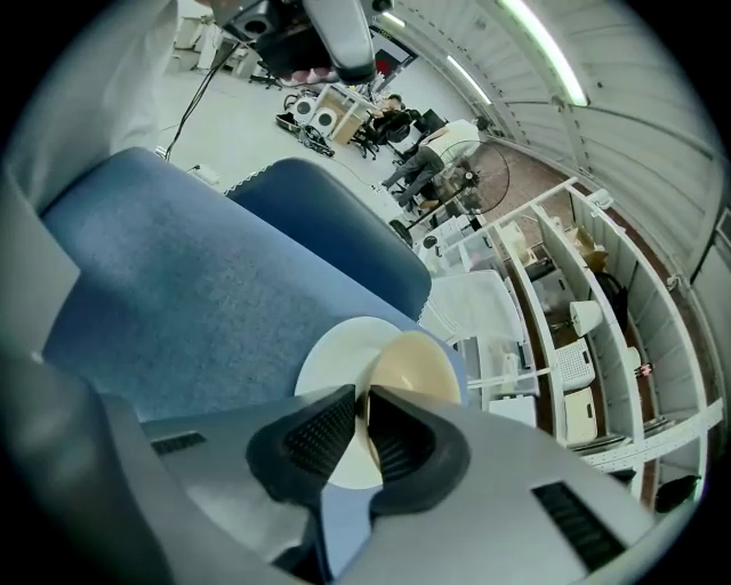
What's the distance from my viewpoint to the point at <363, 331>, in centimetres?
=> 16.0
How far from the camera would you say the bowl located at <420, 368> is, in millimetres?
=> 141
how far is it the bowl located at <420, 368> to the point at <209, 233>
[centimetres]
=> 20.9
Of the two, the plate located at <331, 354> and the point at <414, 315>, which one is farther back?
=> point at <414, 315>
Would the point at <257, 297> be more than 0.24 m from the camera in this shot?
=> No
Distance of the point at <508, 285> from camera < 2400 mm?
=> Yes
